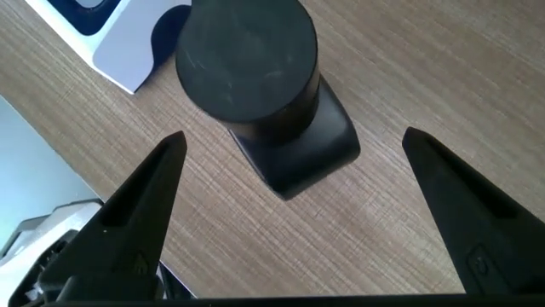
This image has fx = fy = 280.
The range from the camera to the bottle at pixel column 273, row 101 is 57 millimeters.
In camera coordinates, the spot at pixel column 298, row 272 has a depth of 183 millimeters.
Between the spot at pixel column 86, row 168 and the spot at pixel column 358, row 180, the one lying at greater depth is the spot at pixel column 86, row 168.
Of the spot at pixel column 387, row 262 and the spot at pixel column 469, row 276, the one with the larger depth is the spot at pixel column 387, row 262.
The distance from the bottle at pixel column 273, row 101 to the spot at pixel column 387, row 262 is 162 millimeters.
The range from the camera to the spot at pixel column 324, row 19 is 198 millimeters.
